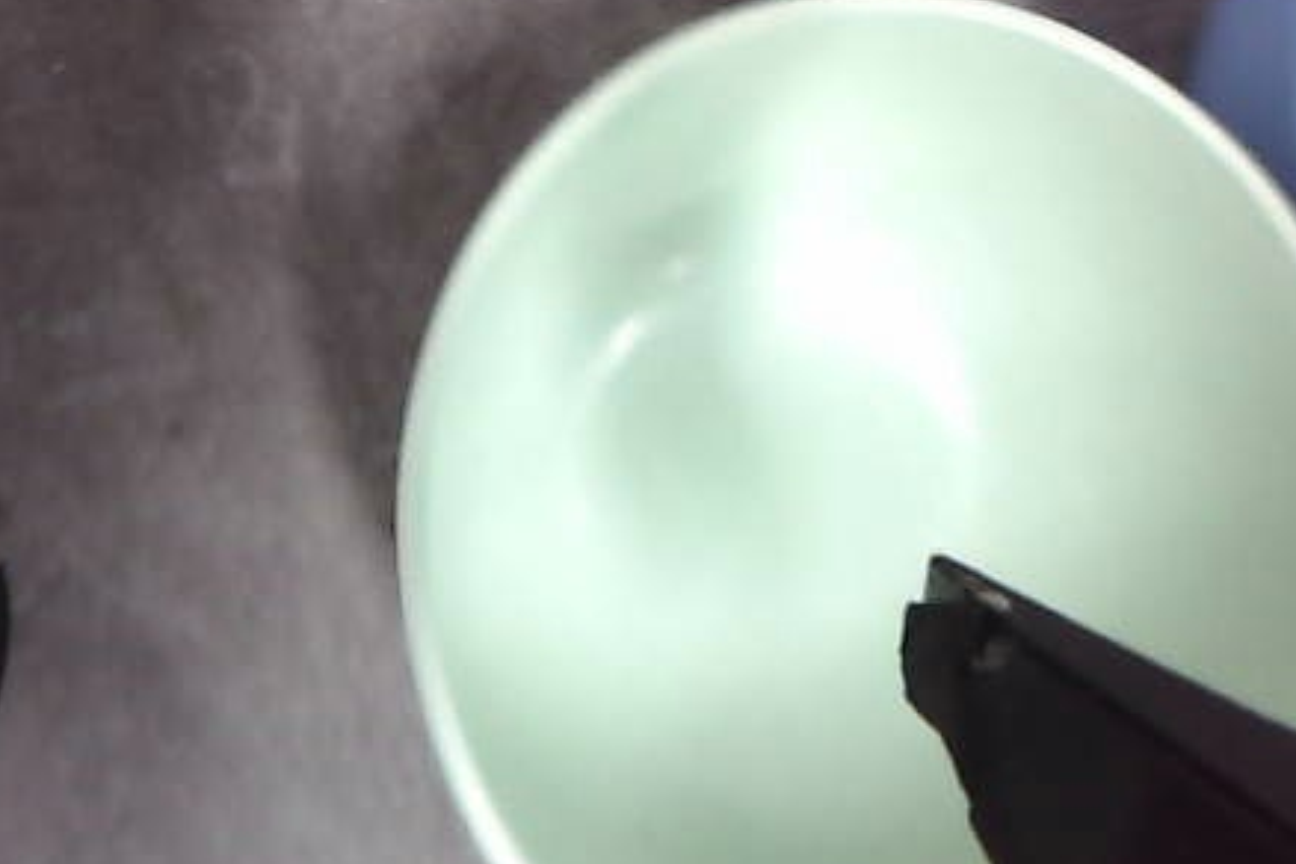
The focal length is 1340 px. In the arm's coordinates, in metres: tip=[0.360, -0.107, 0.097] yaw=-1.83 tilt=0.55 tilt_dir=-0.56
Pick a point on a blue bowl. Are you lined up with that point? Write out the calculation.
Blue bowl: pixel (1282, 75)
Where the gripper would land: (421, 639)
Offset right in the image ≈ 0.133 m
Offset up in the image ≈ 0.080 m
Image right, in the arm's axes = (cos(yaw), sin(yaw)) = (cos(-1.83), sin(-1.83)) = (-0.256, -0.967)
Image up, in the arm's axes = (-sin(yaw), cos(yaw)) = (0.967, -0.256)
Move = offset right × image right + offset up × image up = 0.133 × (-0.256, -0.967) + 0.080 × (0.967, -0.256) = (0.043, -0.149) m
Goal = tip + move = (0.360, -0.107) + (0.043, -0.149) = (0.403, -0.256) m
Length of the move = √(0.043² + (-0.149)²) = 0.155 m
Lined up (within 0.02 m)? 0.155 ≥ 0.02, so no
